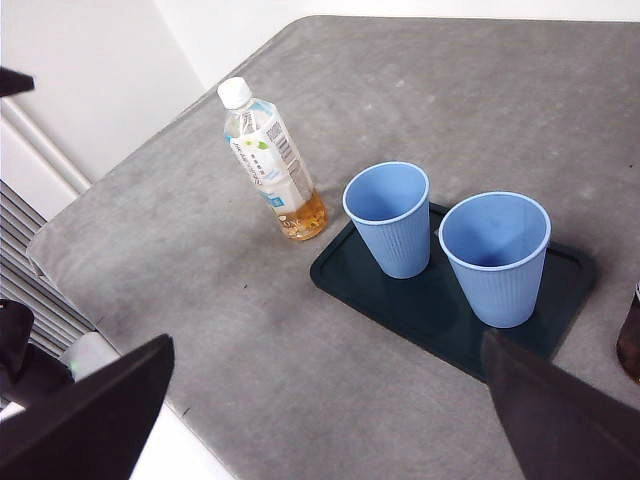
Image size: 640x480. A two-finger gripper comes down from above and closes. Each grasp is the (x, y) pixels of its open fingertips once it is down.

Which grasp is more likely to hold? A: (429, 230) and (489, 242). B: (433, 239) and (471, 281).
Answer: A

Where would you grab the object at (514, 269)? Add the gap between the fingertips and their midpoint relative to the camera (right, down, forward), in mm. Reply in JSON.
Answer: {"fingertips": [[438, 265], [556, 265]], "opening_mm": 90, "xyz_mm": [136, 22, 369]}

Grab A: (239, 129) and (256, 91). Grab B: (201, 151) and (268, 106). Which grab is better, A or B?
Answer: A

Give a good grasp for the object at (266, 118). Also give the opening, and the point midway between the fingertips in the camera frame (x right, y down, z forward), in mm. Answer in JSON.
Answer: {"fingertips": [[211, 132], [274, 87]], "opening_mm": 83, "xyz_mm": [-89, -135, 473]}

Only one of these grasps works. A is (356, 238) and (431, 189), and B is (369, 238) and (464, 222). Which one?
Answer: A

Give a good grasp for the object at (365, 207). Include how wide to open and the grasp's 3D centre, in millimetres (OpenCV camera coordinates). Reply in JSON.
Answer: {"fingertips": [[347, 219], [437, 204]], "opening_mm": 90, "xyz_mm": [63, -26, 446]}

